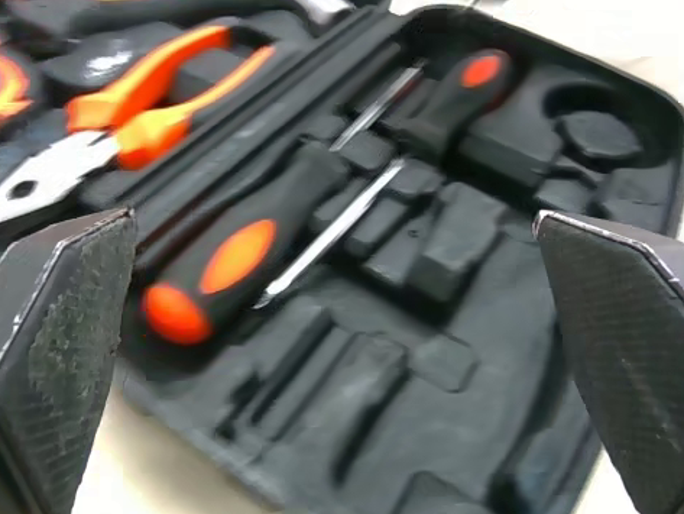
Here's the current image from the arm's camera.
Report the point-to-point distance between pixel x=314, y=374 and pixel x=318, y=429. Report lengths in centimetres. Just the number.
2.2
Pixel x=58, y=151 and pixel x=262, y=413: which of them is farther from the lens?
pixel x=58, y=151
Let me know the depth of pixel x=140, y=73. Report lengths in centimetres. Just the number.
23.3
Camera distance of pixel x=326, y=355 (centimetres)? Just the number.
18.1
